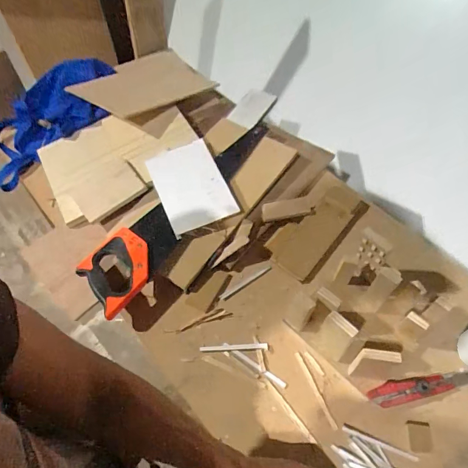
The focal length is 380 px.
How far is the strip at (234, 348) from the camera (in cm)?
60.9
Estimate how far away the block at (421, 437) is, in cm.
52.5
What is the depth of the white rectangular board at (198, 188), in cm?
69.1
